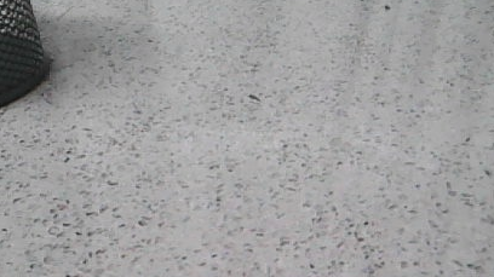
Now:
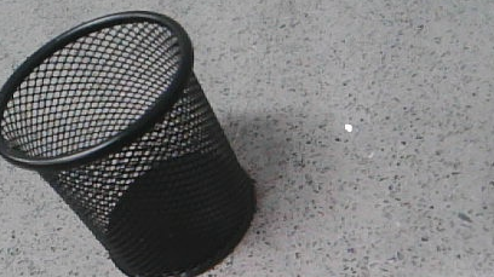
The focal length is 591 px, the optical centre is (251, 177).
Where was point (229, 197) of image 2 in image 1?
[15, 43]
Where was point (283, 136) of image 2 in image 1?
[96, 34]
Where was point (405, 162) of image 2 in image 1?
[209, 60]
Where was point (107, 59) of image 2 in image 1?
out of view
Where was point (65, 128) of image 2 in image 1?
out of view
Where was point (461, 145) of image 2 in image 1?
[264, 54]
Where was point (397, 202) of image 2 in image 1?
[194, 84]
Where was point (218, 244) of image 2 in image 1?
out of view
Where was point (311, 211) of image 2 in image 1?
[106, 84]
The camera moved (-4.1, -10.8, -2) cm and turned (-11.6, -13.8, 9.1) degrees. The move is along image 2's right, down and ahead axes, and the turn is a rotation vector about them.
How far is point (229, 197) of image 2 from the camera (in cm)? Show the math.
Match in image 1: (15, 43)
Lens distortion: small
Without the rotation = (15, 43) rotated by (11.6, 13.8, -9.1) degrees = (132, -48)
Disparity in y = -48 - 197 = -245 px
Pixels from centre = -48 - 177 = -225 px
Depth = (focal length * move down - pixels from centre * move ahead) / disparity = (591 * (-10.8) - (-225) * (-2)) / (-245) = (-6382.8 - 450) / (-245) = -6832.8 / (-245) = 27.9 cm
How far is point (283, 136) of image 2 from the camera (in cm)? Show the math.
Match in image 1: (96, 34)
Lens distortion: small
Without the rotation = (96, 34) rotated by (11.6, 13.8, -9.1) degrees = (206, -76)
Disparity in y = -76 - 136 = -212 px
Pixels from centre = -76 - 177 = -253 px
Depth = (focal length * move down - pixels from centre * move ahead) / disparity = (591 * (-10.8) - (-253) * (-2)) / (-212) = (-6382.8 - 506) / (-212) = -6888.8 / (-212) = 32.5 cm
